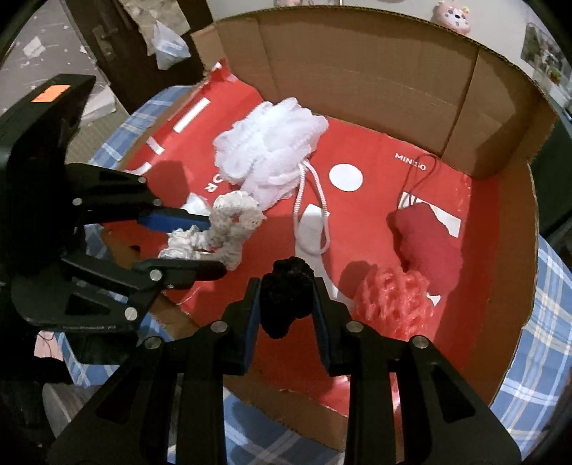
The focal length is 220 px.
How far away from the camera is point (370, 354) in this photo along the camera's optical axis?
0.198ft

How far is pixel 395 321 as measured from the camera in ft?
0.30

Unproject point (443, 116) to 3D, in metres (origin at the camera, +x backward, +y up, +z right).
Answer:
(-0.145, 0.103, 0.148)

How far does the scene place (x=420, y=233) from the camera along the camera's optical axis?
0.451 ft

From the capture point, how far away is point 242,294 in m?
0.17

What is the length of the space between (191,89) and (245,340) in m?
0.27

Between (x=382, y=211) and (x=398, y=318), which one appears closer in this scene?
(x=398, y=318)

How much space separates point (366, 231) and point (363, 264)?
0.03m

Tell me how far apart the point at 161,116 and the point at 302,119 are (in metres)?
0.17

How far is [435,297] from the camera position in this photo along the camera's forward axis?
0.14 metres

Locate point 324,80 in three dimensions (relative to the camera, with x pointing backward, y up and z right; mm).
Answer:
(-194, 157, 43)

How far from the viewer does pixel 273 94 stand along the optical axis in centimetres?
25.1

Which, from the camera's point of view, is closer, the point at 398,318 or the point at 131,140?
the point at 398,318

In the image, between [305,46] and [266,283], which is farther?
[305,46]

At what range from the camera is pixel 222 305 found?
6.36 inches

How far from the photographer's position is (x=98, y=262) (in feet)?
0.28

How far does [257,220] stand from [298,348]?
0.10 m

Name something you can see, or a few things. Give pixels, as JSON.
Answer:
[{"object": "coral-pink mesh scrubber", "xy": [391, 304]}]
